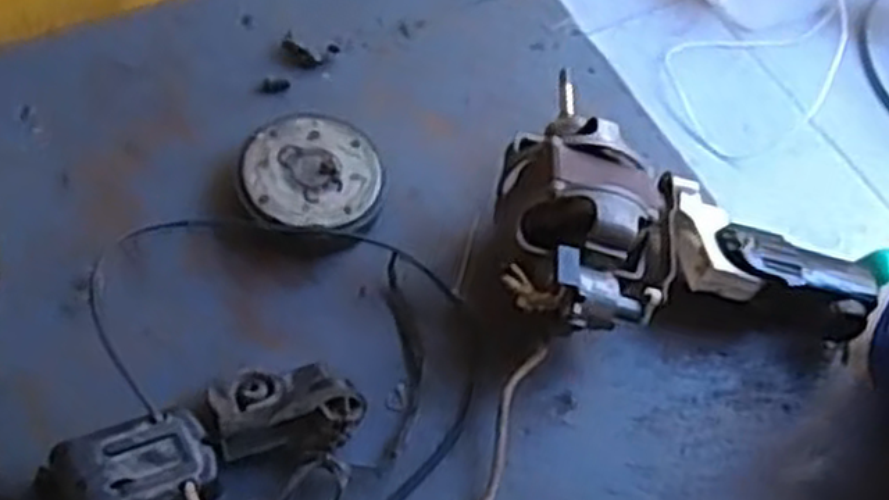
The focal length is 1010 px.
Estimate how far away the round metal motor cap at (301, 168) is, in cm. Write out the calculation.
Edge pixels: (236, 178), (384, 178)
Real size ≈ 9.7 cm
Size in pixels = 384 - 236 = 148 px
Depth = focal length * real size / size in pixels = 1010 * 9.7 / 148 = 66.2 cm
